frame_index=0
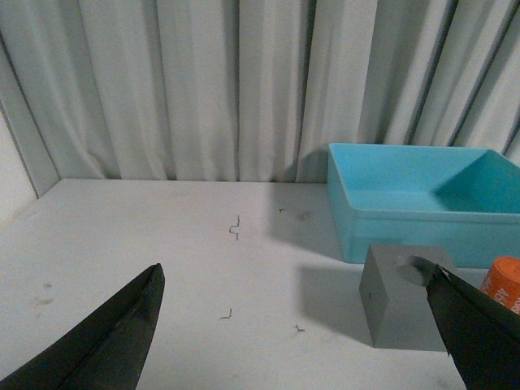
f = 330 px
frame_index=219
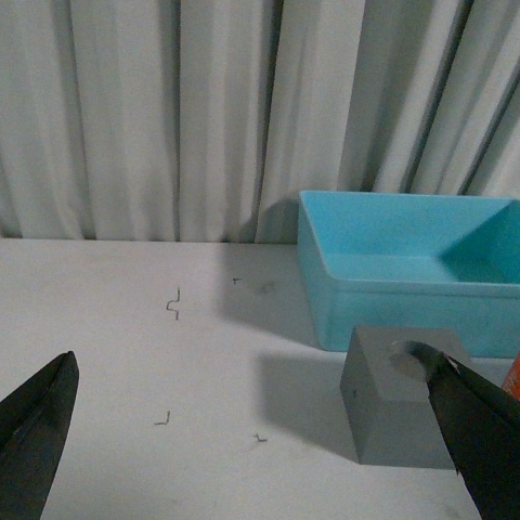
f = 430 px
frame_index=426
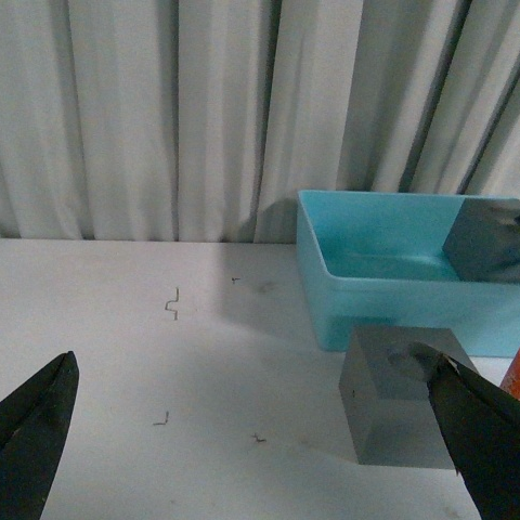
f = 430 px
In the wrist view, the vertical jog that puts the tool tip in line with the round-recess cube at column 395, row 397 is 176 mm down.
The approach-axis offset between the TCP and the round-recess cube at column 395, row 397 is 152 mm.
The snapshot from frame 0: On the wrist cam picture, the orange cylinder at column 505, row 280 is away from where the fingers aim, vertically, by 183 mm down.
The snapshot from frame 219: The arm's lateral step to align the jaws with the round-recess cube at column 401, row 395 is 138 mm right.
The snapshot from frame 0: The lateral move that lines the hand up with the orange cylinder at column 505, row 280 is 261 mm right.
